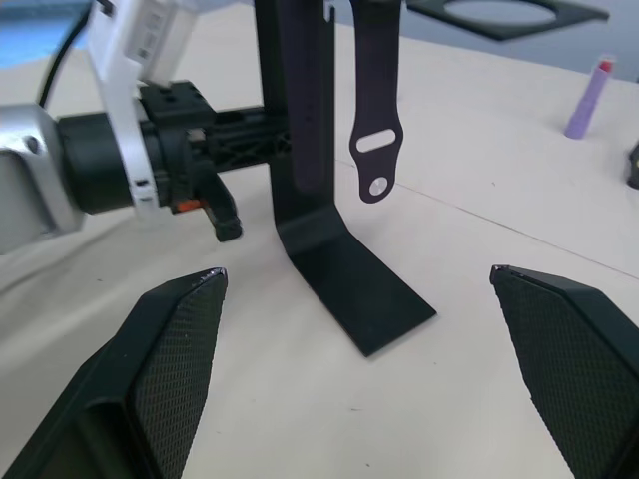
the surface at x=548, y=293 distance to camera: 7.8 cm
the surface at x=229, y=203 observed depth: 18.5 cm
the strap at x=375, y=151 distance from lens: 20.8 cm
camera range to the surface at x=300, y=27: 15.0 cm
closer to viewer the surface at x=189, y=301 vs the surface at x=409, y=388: the surface at x=189, y=301
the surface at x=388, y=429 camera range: 19.3 cm
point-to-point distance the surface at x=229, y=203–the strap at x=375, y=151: 8.1 cm
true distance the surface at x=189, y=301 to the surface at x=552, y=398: 7.4 cm
